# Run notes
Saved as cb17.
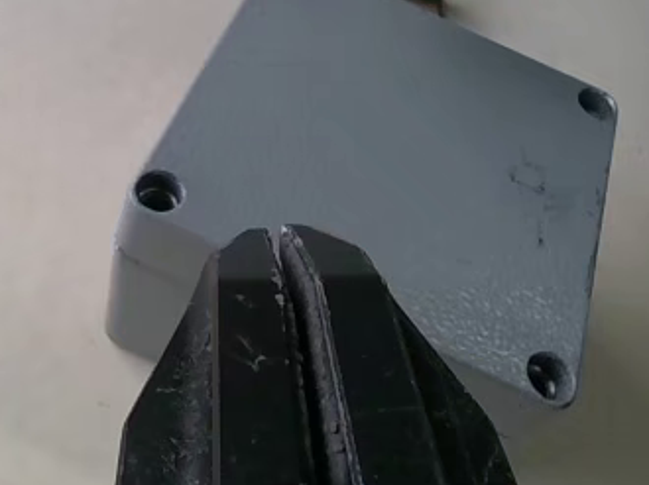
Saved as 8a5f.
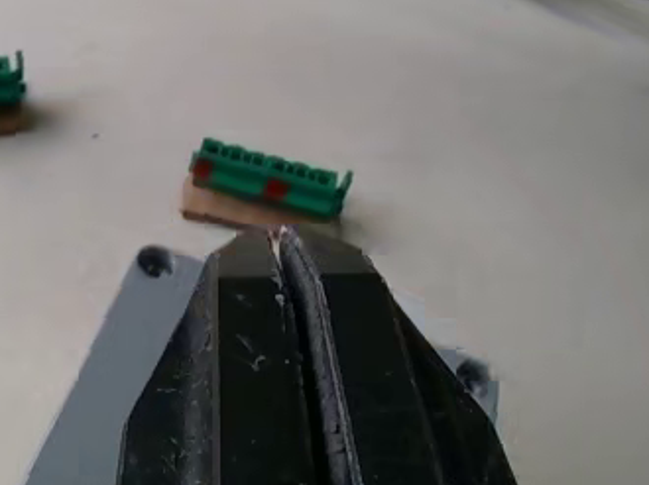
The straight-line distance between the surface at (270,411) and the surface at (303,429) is 3 millimeters.
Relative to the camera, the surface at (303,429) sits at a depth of 63 millimeters.
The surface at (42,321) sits 205 millimeters from the camera.
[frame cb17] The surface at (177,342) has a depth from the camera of 74 millimeters.
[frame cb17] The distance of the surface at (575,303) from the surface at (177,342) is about 84 millimeters.
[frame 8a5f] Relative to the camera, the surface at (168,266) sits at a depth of 167 millimeters.
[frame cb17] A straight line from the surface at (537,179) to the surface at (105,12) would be 127 millimeters long.
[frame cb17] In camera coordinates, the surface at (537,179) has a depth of 150 millimeters.
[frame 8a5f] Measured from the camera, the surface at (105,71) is 270 millimeters away.
